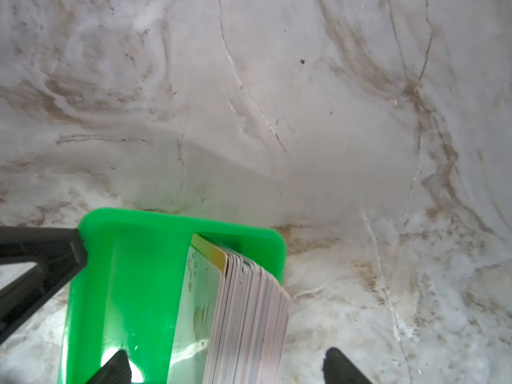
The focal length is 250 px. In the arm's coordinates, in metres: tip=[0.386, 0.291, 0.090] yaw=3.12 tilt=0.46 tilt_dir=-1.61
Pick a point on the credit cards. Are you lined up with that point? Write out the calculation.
Credit cards: at (240, 339)
Going straight down, the gripper lands at: (225, 347)
Offset right in the picture ≈ 0.006 m
Offset up in the picture ≈ 0.002 m
Picture right, in the arm's axes = (cos(yaw), sin(yaw)) = (cos(3.12), sin(3.12)) = (-1.000, 0.022)
Picture up, in the arm's axes = (-sin(yaw), cos(yaw)) = (-0.022, -1.000)
Move = offset right × picture right + offset up × picture up = 0.006 × (-1.000, 0.022) + 0.002 × (-0.022, -1.000) = (-0.006, -0.002) m
New position = tip + move = (0.386, 0.291) + (-0.006, -0.002) = (0.380, 0.289) m
Length of the move = √((-0.006)² + (-0.002)²) = 0.006 m
Lined up (within 0.02 m)? 0.006 < 0.02, so yes
